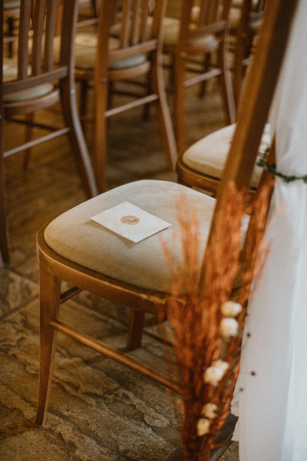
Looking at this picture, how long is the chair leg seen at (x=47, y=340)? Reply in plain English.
Roughly 0.36 m.
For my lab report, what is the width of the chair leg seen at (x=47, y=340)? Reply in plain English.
Roughly 0.04 m.
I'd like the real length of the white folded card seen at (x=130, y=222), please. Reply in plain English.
That's around 0.18 m.
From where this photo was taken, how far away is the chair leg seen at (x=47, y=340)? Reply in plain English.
I'd estimate 1.84 m.
